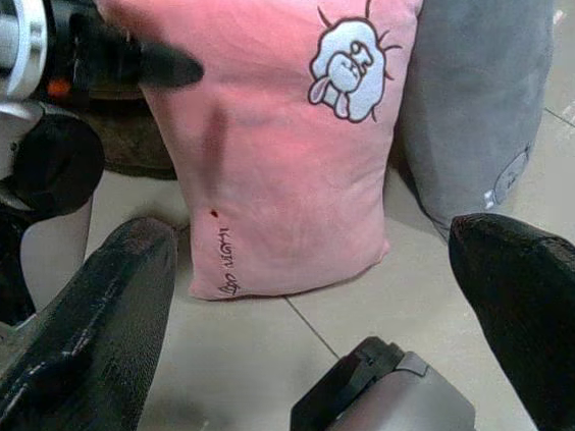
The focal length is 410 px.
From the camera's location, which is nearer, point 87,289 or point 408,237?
point 87,289

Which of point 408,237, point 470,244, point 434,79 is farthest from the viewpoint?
point 408,237

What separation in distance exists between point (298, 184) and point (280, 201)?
2.5cm

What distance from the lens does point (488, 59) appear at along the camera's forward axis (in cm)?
41.4

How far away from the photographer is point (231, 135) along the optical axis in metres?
0.38

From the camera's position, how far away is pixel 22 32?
0.22 metres

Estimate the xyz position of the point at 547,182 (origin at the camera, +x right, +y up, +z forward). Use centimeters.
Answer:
(41.2, 5.2, 65.7)

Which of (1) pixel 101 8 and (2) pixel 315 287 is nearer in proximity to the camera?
(1) pixel 101 8

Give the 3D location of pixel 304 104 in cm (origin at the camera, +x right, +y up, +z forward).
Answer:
(1.4, 9.6, 35.5)

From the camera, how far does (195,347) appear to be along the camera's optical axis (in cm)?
54.3

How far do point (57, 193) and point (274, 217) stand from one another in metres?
0.20

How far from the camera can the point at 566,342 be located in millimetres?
68

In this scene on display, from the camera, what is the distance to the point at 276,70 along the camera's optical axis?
1.104ft

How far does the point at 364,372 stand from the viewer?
259 mm

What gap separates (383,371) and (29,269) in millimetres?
317

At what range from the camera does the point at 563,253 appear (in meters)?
0.07

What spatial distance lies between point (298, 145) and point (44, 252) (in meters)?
0.25

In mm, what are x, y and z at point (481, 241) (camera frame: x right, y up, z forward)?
(42, -6, 90)

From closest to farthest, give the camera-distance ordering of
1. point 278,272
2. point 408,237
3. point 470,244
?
point 470,244 < point 278,272 < point 408,237

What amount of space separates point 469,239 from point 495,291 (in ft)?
0.05

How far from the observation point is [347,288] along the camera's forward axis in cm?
57.7

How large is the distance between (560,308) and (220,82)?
31.9 cm

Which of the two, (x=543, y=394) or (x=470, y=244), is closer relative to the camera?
(x=543, y=394)
